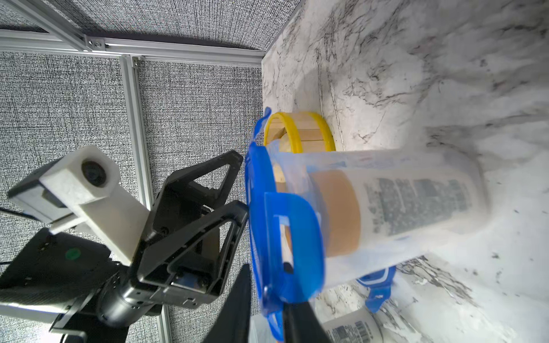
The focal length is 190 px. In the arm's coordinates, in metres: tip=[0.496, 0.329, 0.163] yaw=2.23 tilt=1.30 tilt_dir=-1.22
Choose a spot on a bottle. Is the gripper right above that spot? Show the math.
Bottle: pixel (416, 208)
Going straight down, the gripper lands at: (439, 240)
Error right in the image: about 0.007 m, after correcting for the viewing angle (in raw pixels, the point is left of the landing spot)
Error up in the image: about 0.026 m
Image right, in the arm's axes = (cos(yaw), sin(yaw)) = (cos(2.23), sin(2.23)) = (-0.612, 0.790)
Image up, in the arm's axes = (-sin(yaw), cos(yaw)) = (-0.790, -0.612)
Move = error right * image right + error up * image up = 0.007 * (-0.612, 0.790) + 0.026 * (-0.790, -0.612) = (-0.025, -0.010) m
New position = tip + move = (0.496, 0.329) + (-0.025, -0.010) = (0.471, 0.319) m
Length of the move = sqrt((-0.025)^2 + (-0.010)^2) = 0.027 m
Lined up (within 0.02 m)? 0.027 >= 0.02, so no
